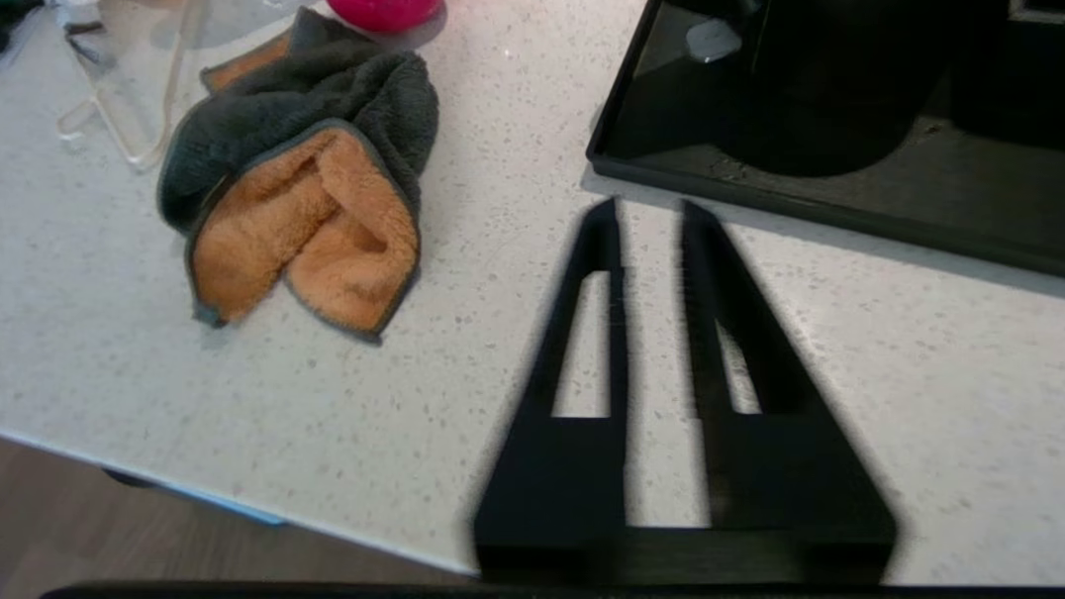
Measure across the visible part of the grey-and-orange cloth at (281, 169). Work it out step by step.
True size ≈ 12.0 cm
Edges: (167, 154), (417, 188)
Apparent size = √((417 - 167)² + (188 - 154)²) = 252 px
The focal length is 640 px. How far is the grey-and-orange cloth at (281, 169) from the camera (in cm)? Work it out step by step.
Distance = focal length · true size / apparent size = 640 · 12.0 / 252 = 30.5 cm
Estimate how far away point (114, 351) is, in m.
0.311
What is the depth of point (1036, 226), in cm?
31.9
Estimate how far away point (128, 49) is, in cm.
42.5
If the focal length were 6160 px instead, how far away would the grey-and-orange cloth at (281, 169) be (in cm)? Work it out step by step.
Distance = focal length · true size / apparent size = 6160 · 12.0 / 252 = 293.3 cm
